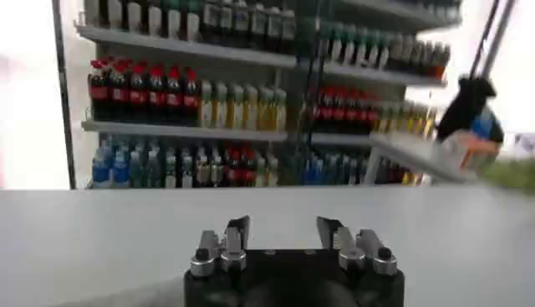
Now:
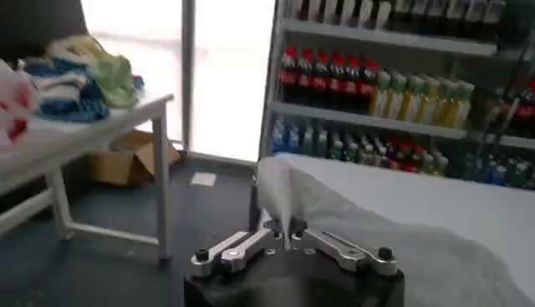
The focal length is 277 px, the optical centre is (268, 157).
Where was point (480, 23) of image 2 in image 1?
[280, 39]
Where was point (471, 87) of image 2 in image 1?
[284, 94]
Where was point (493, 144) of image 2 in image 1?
[307, 142]
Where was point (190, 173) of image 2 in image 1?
out of view
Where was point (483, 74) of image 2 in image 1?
[292, 82]
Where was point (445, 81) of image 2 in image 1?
[264, 89]
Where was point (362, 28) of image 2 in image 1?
[174, 39]
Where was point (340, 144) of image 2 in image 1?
[174, 159]
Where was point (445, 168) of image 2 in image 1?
[276, 168]
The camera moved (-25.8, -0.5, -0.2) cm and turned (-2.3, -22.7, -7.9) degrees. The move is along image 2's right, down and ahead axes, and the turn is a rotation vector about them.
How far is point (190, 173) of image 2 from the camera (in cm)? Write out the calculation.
Match in image 1: out of view, so can't triangulate
Estimated depth ≈ 202.5 cm
